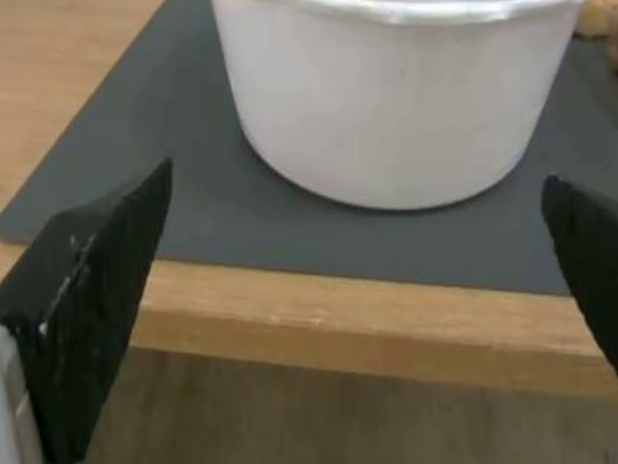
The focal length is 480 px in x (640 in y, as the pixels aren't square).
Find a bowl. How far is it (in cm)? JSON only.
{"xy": [397, 60], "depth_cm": 19.5}
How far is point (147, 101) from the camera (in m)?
0.324
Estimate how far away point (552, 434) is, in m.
1.011
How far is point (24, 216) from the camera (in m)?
0.248
